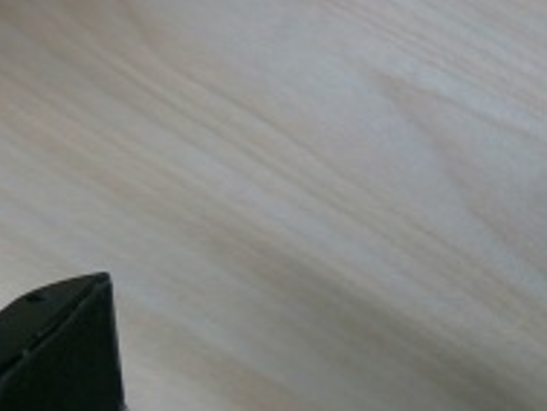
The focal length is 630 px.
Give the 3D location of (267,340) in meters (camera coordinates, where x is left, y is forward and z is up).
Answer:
(0.001, 0.134, -0.029)

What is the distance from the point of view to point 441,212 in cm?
13.5

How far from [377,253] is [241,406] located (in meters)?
0.04

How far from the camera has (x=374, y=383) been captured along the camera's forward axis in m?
0.13

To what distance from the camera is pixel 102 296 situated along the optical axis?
0.292 ft

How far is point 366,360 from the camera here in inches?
5.15

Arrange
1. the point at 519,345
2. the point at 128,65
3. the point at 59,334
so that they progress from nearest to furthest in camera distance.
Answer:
the point at 59,334
the point at 519,345
the point at 128,65

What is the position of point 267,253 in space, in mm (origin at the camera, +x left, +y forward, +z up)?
(1, 137, -11)

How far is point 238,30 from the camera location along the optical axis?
0.15 metres

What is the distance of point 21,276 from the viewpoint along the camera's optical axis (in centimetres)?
14.2

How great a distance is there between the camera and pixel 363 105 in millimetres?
141

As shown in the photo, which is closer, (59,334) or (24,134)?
(59,334)

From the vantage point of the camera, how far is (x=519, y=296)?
5.10 inches

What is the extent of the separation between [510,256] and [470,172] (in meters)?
0.02

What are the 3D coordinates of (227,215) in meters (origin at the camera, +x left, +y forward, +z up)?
(0.009, 0.140, -0.002)

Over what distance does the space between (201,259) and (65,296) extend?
0.06 m

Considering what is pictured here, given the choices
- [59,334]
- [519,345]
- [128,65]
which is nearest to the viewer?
[59,334]

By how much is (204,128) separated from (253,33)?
2.4cm

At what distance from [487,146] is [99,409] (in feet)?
0.31

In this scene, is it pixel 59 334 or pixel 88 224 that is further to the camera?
pixel 88 224

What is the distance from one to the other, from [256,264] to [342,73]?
47 mm

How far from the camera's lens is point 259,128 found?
0.14 m
